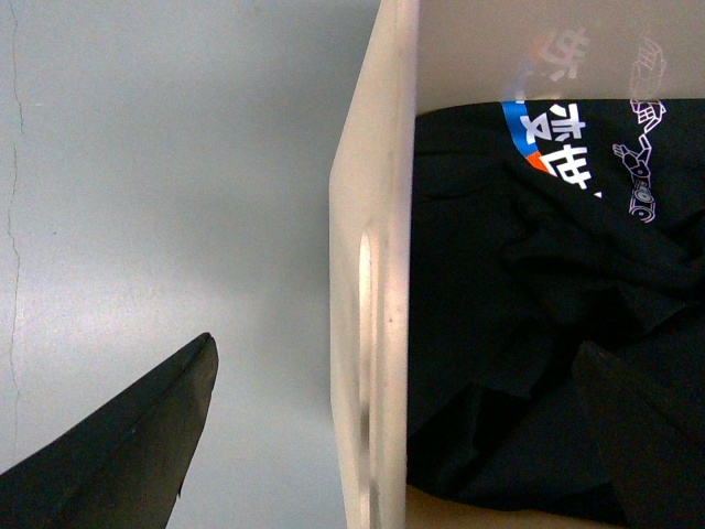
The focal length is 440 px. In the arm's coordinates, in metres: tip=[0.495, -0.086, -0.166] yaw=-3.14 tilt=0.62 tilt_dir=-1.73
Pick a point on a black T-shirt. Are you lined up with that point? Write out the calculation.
Black T-shirt: pixel (529, 298)
Going straight down, the gripper lands at: (327, 322)
Error right in the image ≈ 0.129 m
Error up in the image ≈ 0.020 m
Image right, in the arm's axes = (cos(yaw), sin(yaw)) = (cos(-3.14), sin(-3.14)) = (-1.000, -0.002)
Image up, in the arm's axes = (-sin(yaw), cos(yaw)) = (0.002, -1.000)
Move = error right × image right + error up × image up = 0.129 × (-1.000, -0.002) + 0.020 × (0.002, -1.000) = (-0.129, -0.020) m
Target = tip + move = (0.495, -0.086) + (-0.129, -0.020) = (0.366, -0.106) m
Distance to move = √((-0.129)² + (-0.020)²) = 0.131 m
Lined up (within 0.02 m)? 0.131 ≥ 0.02, so no
